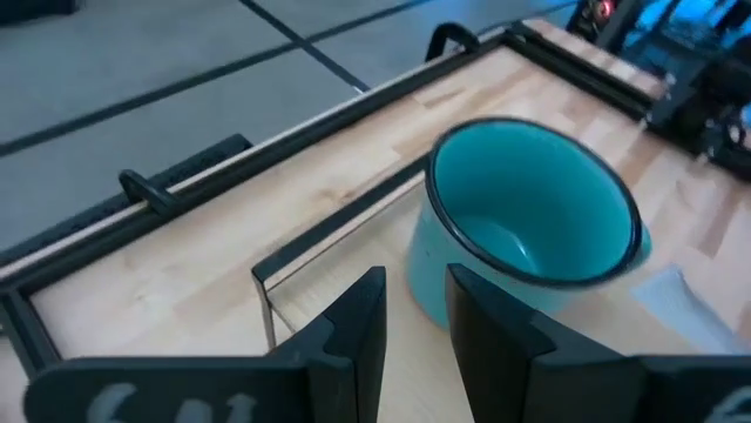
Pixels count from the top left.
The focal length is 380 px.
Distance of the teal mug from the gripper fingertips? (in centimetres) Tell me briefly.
Looks like 17.0 centimeters.

